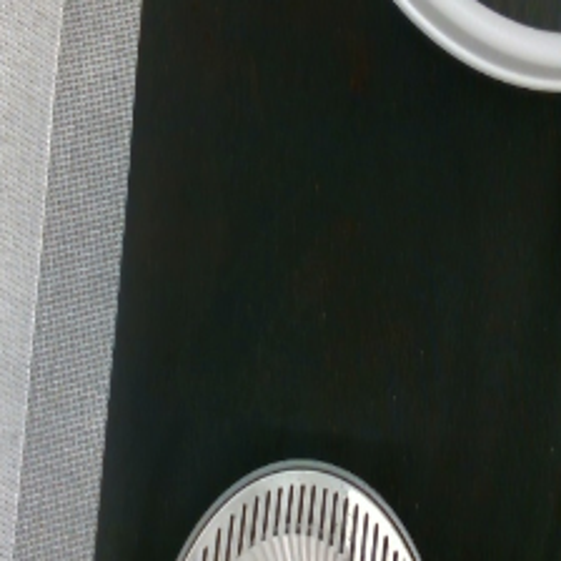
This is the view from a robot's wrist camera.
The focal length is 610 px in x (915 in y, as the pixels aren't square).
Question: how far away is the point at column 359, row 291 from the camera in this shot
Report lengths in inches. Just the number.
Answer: 13.7

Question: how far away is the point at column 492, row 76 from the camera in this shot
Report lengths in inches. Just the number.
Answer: 14.0

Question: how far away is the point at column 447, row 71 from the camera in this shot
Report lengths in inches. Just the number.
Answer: 14.1

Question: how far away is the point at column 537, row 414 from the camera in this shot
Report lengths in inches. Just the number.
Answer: 14.0

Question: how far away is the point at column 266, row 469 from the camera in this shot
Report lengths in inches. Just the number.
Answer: 12.3

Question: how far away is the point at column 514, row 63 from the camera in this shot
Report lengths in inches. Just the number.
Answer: 13.7

